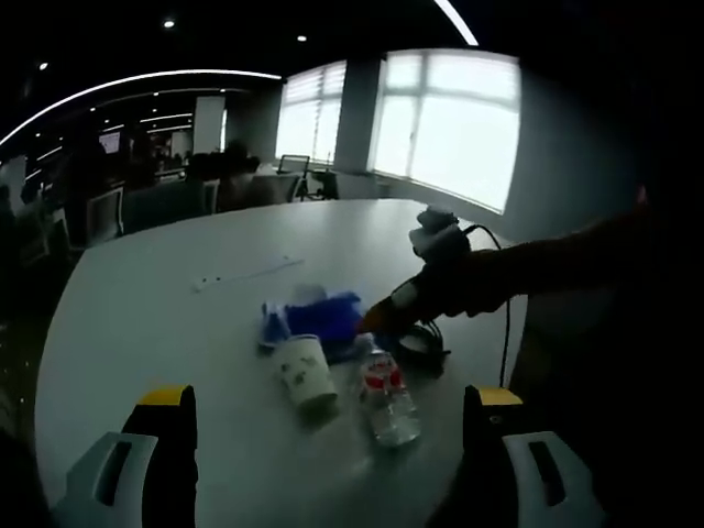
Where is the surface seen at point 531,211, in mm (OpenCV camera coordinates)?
(1702, -601, 1554)

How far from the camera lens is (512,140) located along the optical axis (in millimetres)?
1467

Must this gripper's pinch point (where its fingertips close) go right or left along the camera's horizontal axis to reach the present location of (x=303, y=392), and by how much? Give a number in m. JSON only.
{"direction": "left", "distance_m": 0.048}

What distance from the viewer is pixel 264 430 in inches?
9.14

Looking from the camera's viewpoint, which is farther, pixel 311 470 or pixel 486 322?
pixel 486 322

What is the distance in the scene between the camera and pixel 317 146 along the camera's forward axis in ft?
11.055

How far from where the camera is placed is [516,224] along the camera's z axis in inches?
67.38

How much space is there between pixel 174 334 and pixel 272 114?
493.3 cm

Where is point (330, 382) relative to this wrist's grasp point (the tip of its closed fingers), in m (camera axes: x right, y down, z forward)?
(-0.015, 0.080, 0.149)

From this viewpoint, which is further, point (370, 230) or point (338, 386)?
point (370, 230)

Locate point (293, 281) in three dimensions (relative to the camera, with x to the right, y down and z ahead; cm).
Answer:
(-11.3, 0.7, 50.7)

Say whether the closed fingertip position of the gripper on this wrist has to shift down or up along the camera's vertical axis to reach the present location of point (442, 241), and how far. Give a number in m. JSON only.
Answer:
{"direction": "up", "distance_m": 0.093}

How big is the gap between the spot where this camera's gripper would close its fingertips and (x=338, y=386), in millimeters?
205

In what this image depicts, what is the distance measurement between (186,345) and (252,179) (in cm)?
130.3

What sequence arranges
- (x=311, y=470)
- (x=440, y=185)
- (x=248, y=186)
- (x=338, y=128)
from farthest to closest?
1. (x=338, y=128)
2. (x=440, y=185)
3. (x=248, y=186)
4. (x=311, y=470)

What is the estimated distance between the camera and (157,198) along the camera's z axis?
0.884 m

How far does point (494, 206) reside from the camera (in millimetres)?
1871

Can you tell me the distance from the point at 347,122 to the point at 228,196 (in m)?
2.356

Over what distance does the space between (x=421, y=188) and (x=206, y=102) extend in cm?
484.4

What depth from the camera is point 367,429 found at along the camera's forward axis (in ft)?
0.817

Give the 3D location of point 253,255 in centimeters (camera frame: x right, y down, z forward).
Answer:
(-24.3, -5.9, 59.2)

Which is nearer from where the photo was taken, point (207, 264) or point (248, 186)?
point (207, 264)

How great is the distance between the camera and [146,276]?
1.518ft

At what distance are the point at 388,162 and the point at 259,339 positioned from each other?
9.354 feet

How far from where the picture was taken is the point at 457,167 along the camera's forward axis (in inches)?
79.87

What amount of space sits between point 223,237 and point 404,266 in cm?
56.6

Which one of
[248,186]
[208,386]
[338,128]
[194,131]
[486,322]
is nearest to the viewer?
[208,386]
